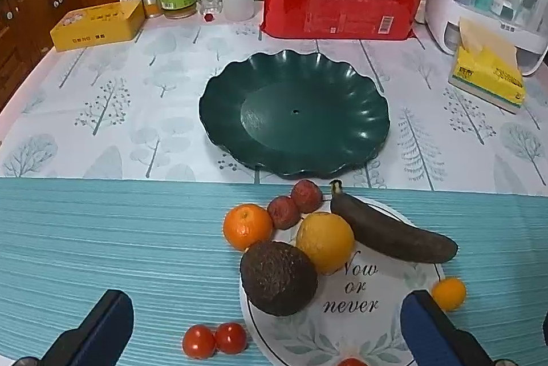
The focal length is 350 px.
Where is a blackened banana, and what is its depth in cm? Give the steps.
Location: (381, 232)
Endpoints: (376, 250), (393, 218)
Apparent span = √((393 − 376)² + (250 − 218)²) = 36 px
Real span ≈ 3.5 cm
Depth = focal length × real span ÷ apparent span = 350 × 3.5 ÷ 36 = 34.0 cm
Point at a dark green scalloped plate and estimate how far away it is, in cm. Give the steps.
Location: (289, 113)
Endpoints: (199, 109), (388, 117)
Apparent span = √((388 − 199)² + (117 − 109)²) = 189 px
Real span ≈ 24.1 cm
Depth = focal length × real span ÷ apparent span = 350 × 24.1 ÷ 189 = 44.6 cm
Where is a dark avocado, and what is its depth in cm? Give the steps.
Location: (276, 273)
Endpoints: (241, 278), (317, 278)
Apparent span = 317 − 241 = 76 px
Real span ≈ 6.1 cm
Depth = focal length × real span ÷ apparent span = 350 × 6.1 ÷ 76 = 28.1 cm
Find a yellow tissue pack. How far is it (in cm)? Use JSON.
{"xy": [486, 69], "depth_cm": 46.0}
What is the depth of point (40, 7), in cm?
133.4
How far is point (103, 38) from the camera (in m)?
0.57
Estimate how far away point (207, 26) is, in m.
0.61
